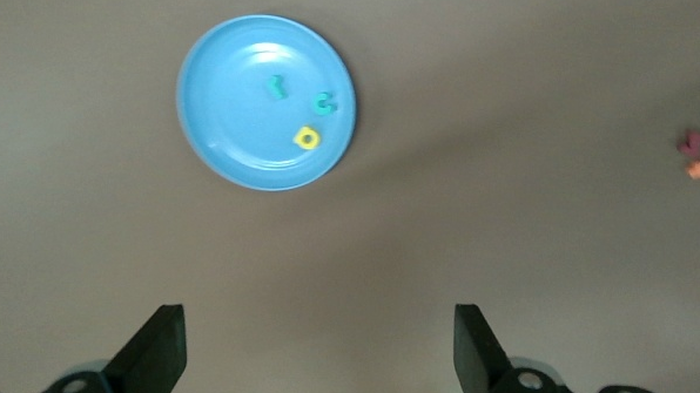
<question>How should the TCP move, along its own three axes, to reach the blue plate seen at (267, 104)? Answer in centimeters.</question>
<answer>left 8.5, up 7.3 and forward 36.5</answer>
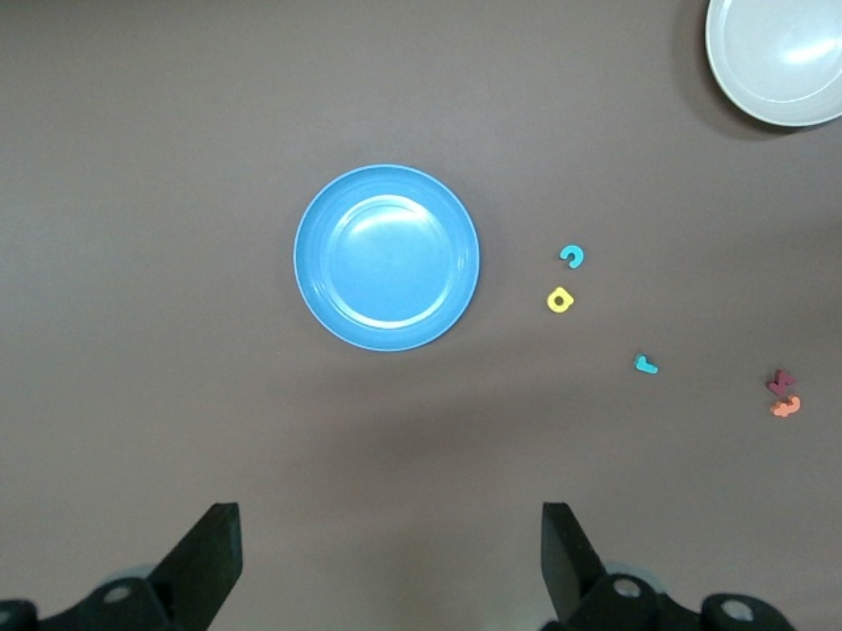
<question>How should the TCP move, along its own three axes, to reach the blue plate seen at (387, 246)? Answer in centimeters.</question>
<answer>left 3.2, up 10.9 and forward 40.5</answer>
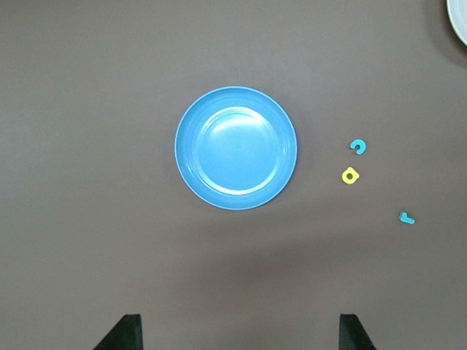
<question>How should the TCP move, along its own three axes, to reach the blue plate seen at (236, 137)? Answer in centimeters.</question>
<answer>left 3.4, up 12.3 and forward 40.2</answer>
